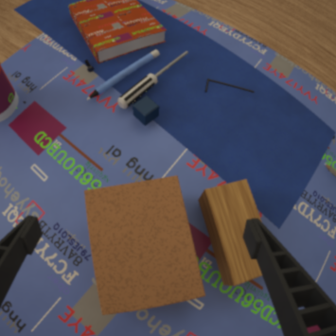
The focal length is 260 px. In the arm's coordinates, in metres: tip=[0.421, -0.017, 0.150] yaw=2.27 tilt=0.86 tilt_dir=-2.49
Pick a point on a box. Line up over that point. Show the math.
Box: at (142, 246)
Spot straight below the gripper: (143, 252)
Error right in the picture ~ -0.002 m
Error up in the picture ~ 0.006 m
Picture right, in the arm's axes = (cos(yaw), sin(yaw)) = (cos(2.27), sin(2.27)) = (-0.644, 0.765)
Picture up, in the arm's axes = (-sin(yaw), cos(yaw)) = (-0.765, -0.644)
Move = error right * picture right + error up * picture up = -0.002 * (-0.644, 0.765) + 0.006 * (-0.765, -0.644) = (-0.003, -0.005) m
Goal = tip + move = (0.421, -0.017) + (-0.003, -0.005) = (0.418, -0.022) m
Distance to move = sqrt((-0.003)**2 + (-0.005)**2) = 0.006 m
Lined up before moving (within 0.02 m)? 0.006 < 0.02, so yes
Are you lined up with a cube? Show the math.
Cube: at (146, 110)
Spot straight below the gripper: (143, 252)
Error right in the picture ~ -0.002 m
Error up in the picture ~ 0.174 m
Picture right, in the arm's axes = (cos(yaw), sin(yaw)) = (cos(2.27), sin(2.27)) = (-0.644, 0.765)
Picture up, in the arm's axes = (-sin(yaw), cos(yaw)) = (-0.765, -0.644)
Move = error right * picture right + error up * picture up = -0.002 * (-0.644, 0.765) + 0.174 * (-0.765, -0.644) = (-0.132, -0.114) m
Goal = tip + move = (0.421, -0.017) + (-0.132, -0.114) = (0.289, -0.131) m
Distance to move = sqrt((-0.132)**2 + (-0.114)**2) = 0.174 m
Lined up (within 0.02 m)? 0.174 >= 0.02, so no
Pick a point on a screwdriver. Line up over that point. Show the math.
Screwdriver: at (143, 86)
Spot straight below the gripper: (143, 252)
Error right in the picture ~ -0.008 m
Error up in the picture ~ 0.221 m
Picture right, in the arm's axes = (cos(yaw), sin(yaw)) = (cos(2.27), sin(2.27)) = (-0.644, 0.765)
Picture up, in the arm's axes = (-sin(yaw), cos(yaw)) = (-0.765, -0.644)
Move = error right * picture right + error up * picture up = -0.008 * (-0.644, 0.765) + 0.221 * (-0.765, -0.644) = (-0.164, -0.148) m
Goal = tip + move = (0.421, -0.017) + (-0.164, -0.148) = (0.257, -0.165) m
Distance to move = sqrt((-0.164)**2 + (-0.148)**2) = 0.221 m
Lined up before moving (within 0.02 m)? 0.221 >= 0.02, so no
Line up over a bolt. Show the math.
Bolt: at (89, 66)
Spot straight below the gripper: (143, 252)
Error right in the picture ~ -0.094 m
Error up in the picture ~ 0.269 m
Picture right, in the arm's axes = (cos(yaw), sin(yaw)) = (cos(2.27), sin(2.27)) = (-0.644, 0.765)
Picture up, in the arm's axes = (-sin(yaw), cos(yaw)) = (-0.765, -0.644)
Move = error right * picture right + error up * picture up = -0.094 * (-0.644, 0.765) + 0.269 * (-0.765, -0.644) = (-0.145, -0.245) m
Goal = tip + move = (0.421, -0.017) + (-0.145, -0.245) = (0.276, -0.262) m
Distance to move = sqrt((-0.145)**2 + (-0.245)**2) = 0.285 m
Lined up before moving (within 0.02 m)? 0.285 >= 0.02, so no
